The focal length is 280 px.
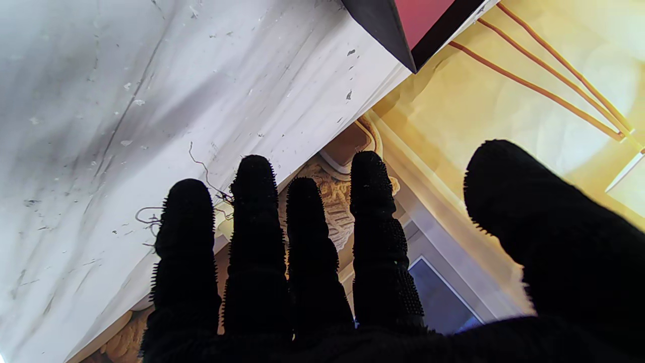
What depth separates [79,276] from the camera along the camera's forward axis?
24.7cm

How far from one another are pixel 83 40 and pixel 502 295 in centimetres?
58.9

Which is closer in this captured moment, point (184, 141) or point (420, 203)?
point (184, 141)

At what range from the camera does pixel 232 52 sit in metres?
0.171

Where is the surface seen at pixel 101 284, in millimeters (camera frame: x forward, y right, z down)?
(290, -234, 110)

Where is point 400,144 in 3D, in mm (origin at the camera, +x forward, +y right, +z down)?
(546, 158, -74)

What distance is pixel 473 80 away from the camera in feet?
1.854

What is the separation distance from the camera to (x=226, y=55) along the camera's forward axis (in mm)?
170

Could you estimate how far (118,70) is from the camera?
13.0 cm

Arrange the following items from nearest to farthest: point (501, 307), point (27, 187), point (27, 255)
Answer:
1. point (27, 187)
2. point (27, 255)
3. point (501, 307)

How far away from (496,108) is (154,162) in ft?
1.963

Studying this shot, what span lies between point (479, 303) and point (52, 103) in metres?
0.570

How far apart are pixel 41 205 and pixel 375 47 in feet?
1.057

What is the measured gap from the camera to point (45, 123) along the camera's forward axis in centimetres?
12.5

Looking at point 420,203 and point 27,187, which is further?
point 420,203

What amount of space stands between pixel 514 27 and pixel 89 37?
0.747 meters

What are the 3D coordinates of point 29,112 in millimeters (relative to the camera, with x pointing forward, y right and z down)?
(117, -126, -30)

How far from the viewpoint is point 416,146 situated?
542 mm

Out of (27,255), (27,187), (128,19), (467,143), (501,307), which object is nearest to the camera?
(128,19)

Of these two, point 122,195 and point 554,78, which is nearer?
point 122,195

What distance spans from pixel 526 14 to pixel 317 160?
557mm

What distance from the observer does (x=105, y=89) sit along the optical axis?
133 millimetres

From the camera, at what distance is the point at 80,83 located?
0.403 feet
